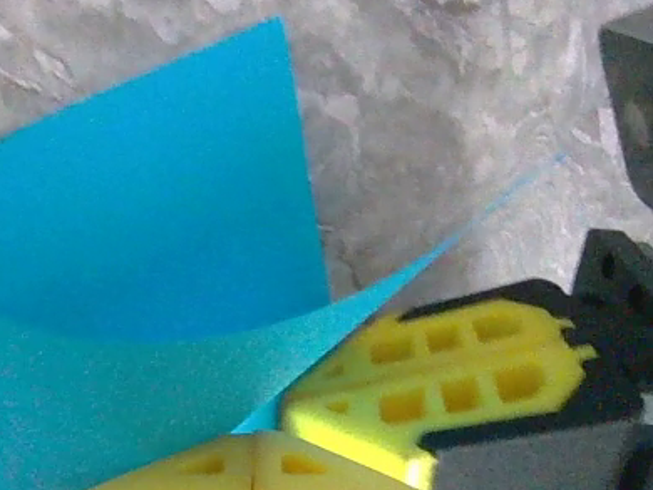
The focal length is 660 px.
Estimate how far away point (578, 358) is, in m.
0.130
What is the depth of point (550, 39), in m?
0.223
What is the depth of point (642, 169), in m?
0.135
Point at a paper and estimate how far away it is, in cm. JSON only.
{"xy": [124, 258], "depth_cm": 10.7}
